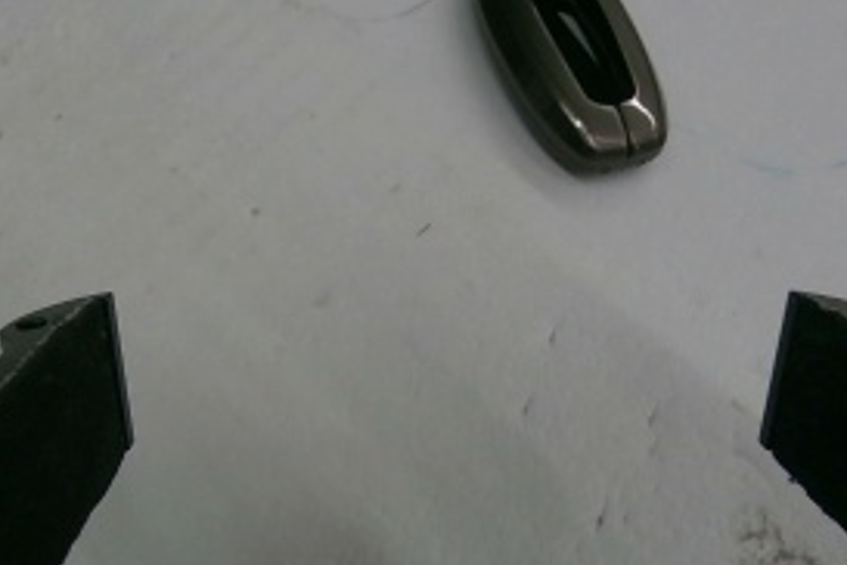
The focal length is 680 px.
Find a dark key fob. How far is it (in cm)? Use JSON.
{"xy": [566, 45], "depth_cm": 18.2}
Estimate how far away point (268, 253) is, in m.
0.17
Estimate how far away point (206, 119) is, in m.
0.19
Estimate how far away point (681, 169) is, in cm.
18.3
